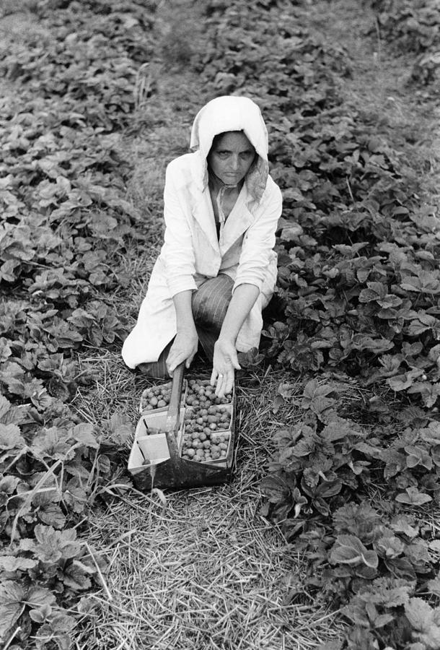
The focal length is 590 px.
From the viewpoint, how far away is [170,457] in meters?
2.19

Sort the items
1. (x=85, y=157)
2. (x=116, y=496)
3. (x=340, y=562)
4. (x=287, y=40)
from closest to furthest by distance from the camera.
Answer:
(x=340, y=562), (x=116, y=496), (x=85, y=157), (x=287, y=40)

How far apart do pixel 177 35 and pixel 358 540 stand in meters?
5.52

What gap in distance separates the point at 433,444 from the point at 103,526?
1.28 m

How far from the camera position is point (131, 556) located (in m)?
2.14

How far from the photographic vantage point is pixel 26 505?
205 cm

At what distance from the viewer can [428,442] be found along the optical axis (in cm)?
220

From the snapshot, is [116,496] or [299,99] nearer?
[116,496]

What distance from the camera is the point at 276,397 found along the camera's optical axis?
8.64 feet

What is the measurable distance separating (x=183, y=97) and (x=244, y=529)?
394cm

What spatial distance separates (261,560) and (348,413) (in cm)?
76

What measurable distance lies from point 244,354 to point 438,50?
425 cm

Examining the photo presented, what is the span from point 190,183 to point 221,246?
0.32 m

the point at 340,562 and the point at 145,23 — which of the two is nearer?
the point at 340,562

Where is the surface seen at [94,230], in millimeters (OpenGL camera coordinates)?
(-740, 557, -3473)

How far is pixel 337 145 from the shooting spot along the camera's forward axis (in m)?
3.88

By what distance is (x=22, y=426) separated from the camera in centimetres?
242

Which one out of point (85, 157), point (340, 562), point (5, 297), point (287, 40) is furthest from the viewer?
point (287, 40)

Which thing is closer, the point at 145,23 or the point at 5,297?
the point at 5,297

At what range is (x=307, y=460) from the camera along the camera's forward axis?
2195 mm

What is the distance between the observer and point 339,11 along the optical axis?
6.74 meters

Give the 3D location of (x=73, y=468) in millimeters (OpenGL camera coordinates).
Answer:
(-559, -546, -2238)

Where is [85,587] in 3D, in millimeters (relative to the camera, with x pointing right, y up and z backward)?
(-449, -874, -1959)
